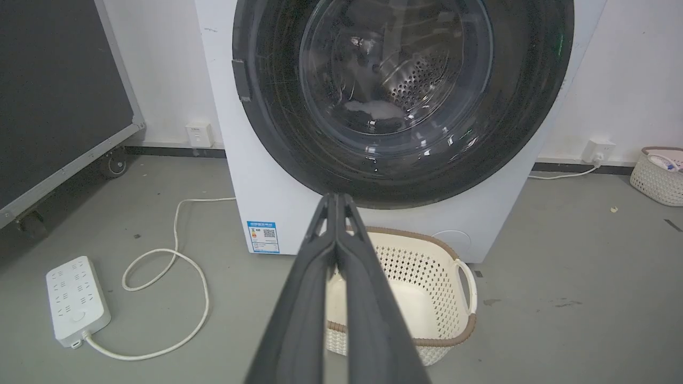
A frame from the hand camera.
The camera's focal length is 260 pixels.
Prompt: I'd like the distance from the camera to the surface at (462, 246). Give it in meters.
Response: About 0.638 metres

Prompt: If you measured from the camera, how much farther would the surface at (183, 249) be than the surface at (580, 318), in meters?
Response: About 0.149 metres

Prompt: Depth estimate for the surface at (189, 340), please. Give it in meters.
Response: About 0.531 metres

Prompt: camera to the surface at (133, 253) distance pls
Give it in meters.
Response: About 0.716 metres

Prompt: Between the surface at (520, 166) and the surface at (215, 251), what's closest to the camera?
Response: The surface at (520, 166)

